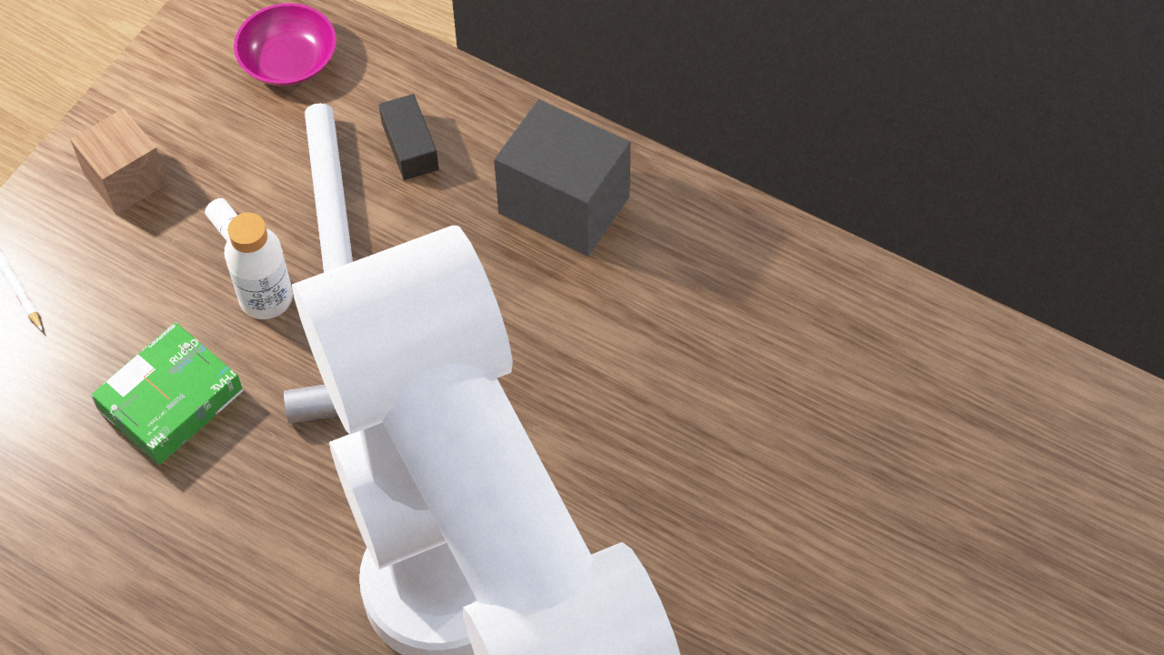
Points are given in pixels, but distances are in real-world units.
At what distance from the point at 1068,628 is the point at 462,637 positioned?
18.05 inches

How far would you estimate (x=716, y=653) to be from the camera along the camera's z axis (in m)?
1.466

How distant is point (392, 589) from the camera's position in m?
1.457

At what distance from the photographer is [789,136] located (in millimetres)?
2238

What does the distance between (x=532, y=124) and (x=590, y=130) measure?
0.161ft

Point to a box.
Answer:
(167, 393)

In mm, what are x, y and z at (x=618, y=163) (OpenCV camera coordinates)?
(30, -136, 1607)

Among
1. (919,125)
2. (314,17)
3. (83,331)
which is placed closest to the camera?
(83,331)

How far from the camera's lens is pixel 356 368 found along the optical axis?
1.074m

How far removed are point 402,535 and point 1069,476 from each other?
56.5 cm

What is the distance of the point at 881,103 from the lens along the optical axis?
210.2cm

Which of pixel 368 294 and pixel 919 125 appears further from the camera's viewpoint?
pixel 919 125

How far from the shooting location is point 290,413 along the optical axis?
5.087 feet

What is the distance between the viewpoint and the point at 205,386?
1556 mm

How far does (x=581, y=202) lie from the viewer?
158.3 centimetres

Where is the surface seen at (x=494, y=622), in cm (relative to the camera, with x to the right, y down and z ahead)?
(-4.9, 16.5, 108.4)

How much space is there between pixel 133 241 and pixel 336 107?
21.7 centimetres

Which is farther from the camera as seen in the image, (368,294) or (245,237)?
(245,237)
